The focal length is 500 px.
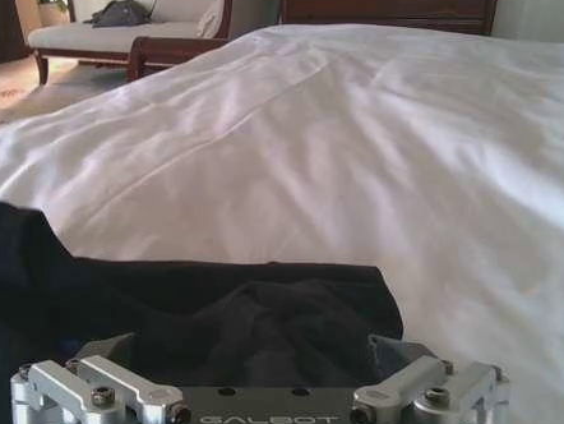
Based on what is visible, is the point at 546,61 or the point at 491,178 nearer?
the point at 491,178

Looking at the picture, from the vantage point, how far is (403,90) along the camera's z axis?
825mm

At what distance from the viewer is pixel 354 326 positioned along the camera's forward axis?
0.920ft

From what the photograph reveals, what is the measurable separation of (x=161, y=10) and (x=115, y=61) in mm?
616

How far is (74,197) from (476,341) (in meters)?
0.397

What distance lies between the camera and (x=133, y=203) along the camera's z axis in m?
0.493

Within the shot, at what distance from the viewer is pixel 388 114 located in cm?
74.7

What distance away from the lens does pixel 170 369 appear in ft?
0.845

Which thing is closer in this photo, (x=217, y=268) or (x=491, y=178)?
(x=217, y=268)

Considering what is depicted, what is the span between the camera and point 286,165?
586 millimetres

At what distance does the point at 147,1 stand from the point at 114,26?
435 mm

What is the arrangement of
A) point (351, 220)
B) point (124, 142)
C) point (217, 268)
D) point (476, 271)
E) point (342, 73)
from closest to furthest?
point (217, 268)
point (476, 271)
point (351, 220)
point (124, 142)
point (342, 73)

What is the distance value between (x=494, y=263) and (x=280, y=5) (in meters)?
2.973

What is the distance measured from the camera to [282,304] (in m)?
0.292

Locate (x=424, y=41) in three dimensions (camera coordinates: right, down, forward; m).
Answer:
(0.329, -0.398, 1.222)

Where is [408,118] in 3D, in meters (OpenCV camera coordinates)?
(0.173, -0.129, 0.717)

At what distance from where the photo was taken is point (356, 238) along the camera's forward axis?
0.454 metres
